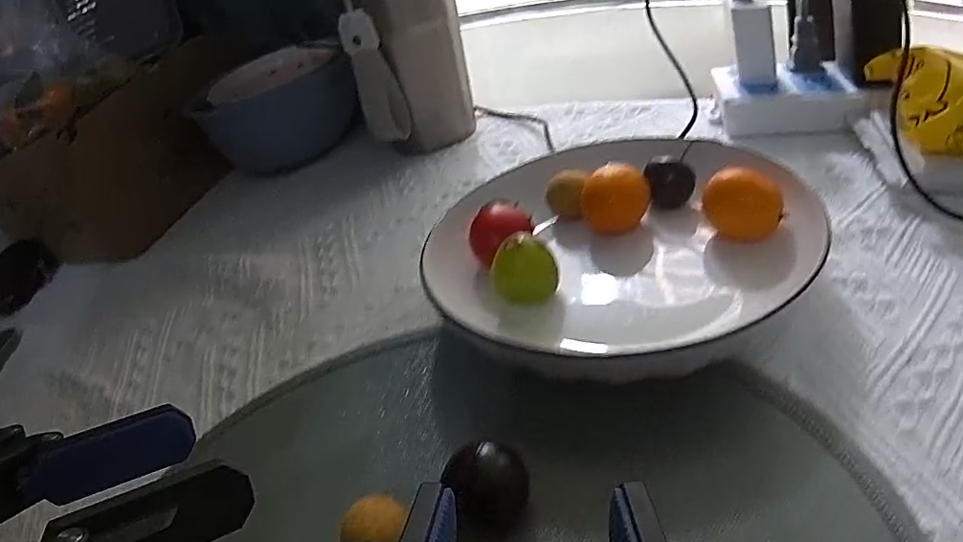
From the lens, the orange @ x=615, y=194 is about twenty-seven centimetres away.
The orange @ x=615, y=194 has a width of three centimetres.
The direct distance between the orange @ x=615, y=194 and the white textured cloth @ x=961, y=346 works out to seventeen centimetres.
